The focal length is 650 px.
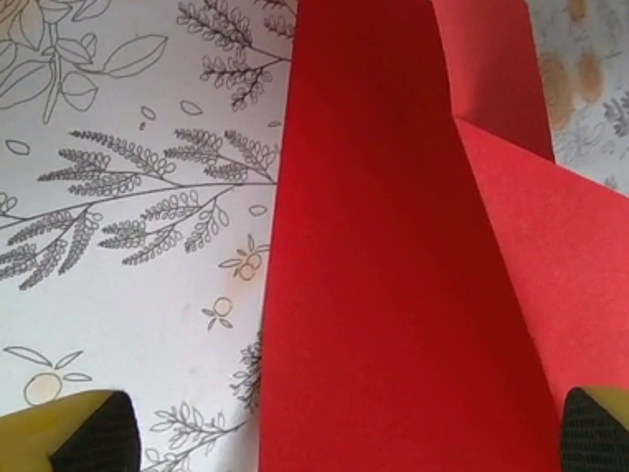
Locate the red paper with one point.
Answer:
[397, 332]

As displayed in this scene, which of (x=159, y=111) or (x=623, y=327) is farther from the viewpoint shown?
(x=159, y=111)

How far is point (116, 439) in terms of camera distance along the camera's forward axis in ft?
0.295

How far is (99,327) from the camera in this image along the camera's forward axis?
0.550 ft

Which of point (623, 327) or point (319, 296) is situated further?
point (319, 296)

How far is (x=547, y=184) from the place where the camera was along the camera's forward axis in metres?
0.136

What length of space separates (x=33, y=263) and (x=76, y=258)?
0.40 inches

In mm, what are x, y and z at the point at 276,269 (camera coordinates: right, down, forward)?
(-12, 10, 202)

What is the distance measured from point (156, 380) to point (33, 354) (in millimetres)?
34

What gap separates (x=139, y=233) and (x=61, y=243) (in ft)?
0.066

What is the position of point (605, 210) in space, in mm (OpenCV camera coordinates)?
(63, -6, 137)

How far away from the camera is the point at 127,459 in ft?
0.311

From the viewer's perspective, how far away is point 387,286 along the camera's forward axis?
20.2 cm

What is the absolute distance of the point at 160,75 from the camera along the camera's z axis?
175mm

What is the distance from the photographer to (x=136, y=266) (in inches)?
6.82

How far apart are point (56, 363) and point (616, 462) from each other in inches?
5.11

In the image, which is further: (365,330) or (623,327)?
(365,330)

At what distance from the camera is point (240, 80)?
191mm
